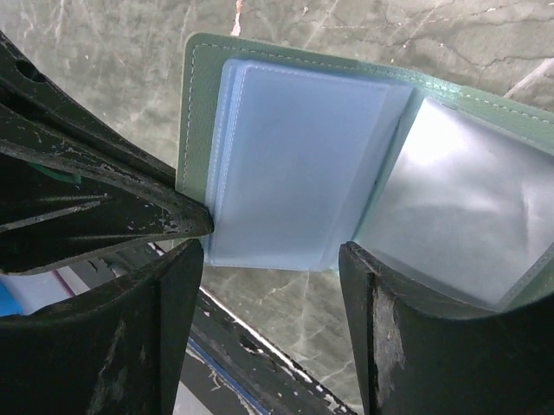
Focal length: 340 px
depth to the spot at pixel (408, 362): 7.0 cm
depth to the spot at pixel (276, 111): 11.3 cm
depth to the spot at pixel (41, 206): 12.2 cm
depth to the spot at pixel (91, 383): 6.5 cm
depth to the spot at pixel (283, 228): 14.5 cm
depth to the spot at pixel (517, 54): 11.3 cm
